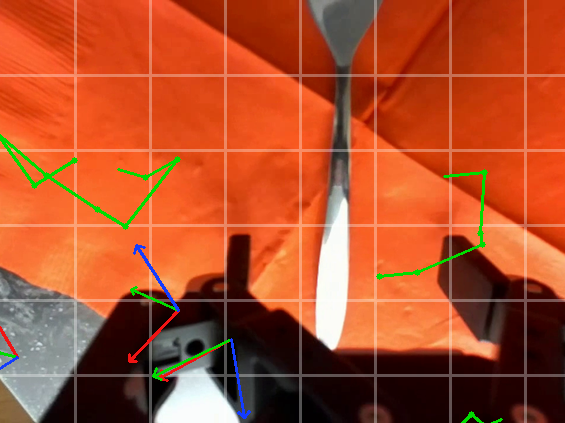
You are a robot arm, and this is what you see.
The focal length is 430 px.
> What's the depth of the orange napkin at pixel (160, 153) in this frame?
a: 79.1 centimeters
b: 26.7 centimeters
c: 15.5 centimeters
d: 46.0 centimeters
c
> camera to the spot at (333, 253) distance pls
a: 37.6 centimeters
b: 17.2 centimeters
b
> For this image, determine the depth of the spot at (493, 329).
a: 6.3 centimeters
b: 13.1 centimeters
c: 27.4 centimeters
b
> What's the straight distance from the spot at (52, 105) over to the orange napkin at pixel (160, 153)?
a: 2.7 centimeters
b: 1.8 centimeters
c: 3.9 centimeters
c
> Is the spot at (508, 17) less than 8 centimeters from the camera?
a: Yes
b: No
b
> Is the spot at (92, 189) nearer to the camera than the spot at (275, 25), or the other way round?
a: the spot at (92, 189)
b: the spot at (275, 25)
b
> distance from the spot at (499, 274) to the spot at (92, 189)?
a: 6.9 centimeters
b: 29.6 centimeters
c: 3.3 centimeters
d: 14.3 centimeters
d
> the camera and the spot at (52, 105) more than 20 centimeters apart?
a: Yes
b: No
b
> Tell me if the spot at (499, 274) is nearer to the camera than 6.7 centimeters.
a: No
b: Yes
a
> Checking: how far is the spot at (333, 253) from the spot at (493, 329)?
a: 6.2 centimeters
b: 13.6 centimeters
a
